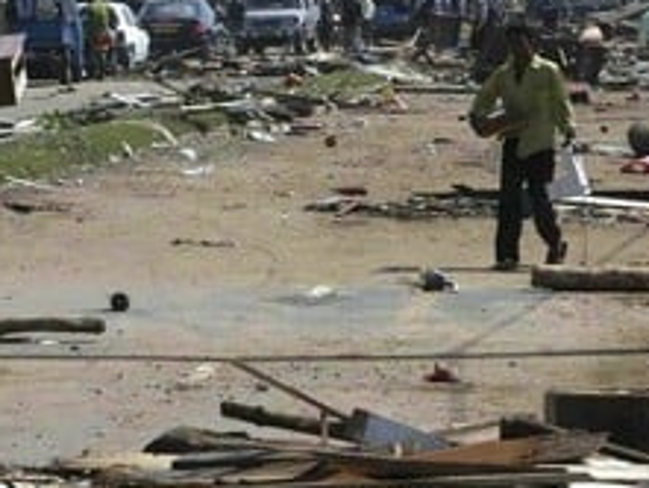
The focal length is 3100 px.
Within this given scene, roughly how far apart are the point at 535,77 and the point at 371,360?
4521 mm

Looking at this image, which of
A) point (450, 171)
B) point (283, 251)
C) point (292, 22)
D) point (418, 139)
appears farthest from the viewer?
point (292, 22)

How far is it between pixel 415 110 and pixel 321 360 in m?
31.7

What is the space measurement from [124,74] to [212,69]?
1.74 metres

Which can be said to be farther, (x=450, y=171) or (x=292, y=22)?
(x=292, y=22)

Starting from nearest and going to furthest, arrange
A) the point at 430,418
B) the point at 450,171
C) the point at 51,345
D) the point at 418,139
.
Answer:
1. the point at 430,418
2. the point at 51,345
3. the point at 450,171
4. the point at 418,139

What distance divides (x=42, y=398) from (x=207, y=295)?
5433 millimetres

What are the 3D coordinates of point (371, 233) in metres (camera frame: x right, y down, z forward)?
(0.39, -0.09, 25.72)

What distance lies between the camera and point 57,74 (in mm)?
57715

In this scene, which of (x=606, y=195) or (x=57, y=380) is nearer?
(x=57, y=380)

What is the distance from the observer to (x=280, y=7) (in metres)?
74.0

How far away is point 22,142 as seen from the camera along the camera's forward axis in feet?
118

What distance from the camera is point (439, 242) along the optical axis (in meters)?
24.8

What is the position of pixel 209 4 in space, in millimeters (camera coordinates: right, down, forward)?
(-2872, -6005, 77866)

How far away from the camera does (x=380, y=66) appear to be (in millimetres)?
65359

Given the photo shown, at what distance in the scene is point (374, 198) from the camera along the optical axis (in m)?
29.4

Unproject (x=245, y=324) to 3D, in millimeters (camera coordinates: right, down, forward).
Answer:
(-481, 490, 18794)

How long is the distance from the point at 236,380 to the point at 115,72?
46.1 metres

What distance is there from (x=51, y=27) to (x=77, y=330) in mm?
39576

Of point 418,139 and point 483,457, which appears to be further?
point 418,139

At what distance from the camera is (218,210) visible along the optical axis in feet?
93.2

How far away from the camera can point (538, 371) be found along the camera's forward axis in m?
16.4

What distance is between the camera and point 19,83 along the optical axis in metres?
14.8
